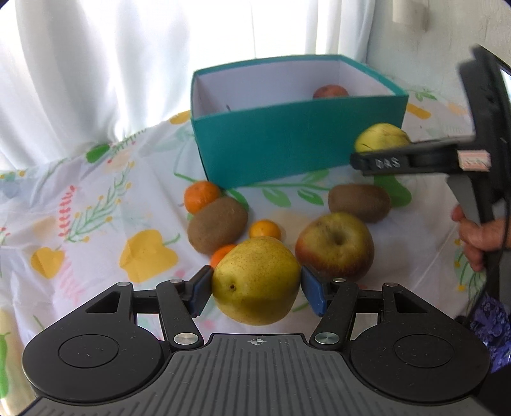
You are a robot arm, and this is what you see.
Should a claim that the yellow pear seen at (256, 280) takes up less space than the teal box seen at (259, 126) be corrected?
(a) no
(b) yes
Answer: a
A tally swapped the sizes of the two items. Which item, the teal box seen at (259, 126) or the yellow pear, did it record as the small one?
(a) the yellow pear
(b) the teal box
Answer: b
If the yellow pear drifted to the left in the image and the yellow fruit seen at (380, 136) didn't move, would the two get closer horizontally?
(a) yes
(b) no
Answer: b
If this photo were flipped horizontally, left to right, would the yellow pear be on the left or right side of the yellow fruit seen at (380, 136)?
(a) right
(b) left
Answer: a
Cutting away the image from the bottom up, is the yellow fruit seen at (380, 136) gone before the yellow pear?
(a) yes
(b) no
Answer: b
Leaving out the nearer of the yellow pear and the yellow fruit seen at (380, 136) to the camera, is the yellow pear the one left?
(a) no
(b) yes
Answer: a
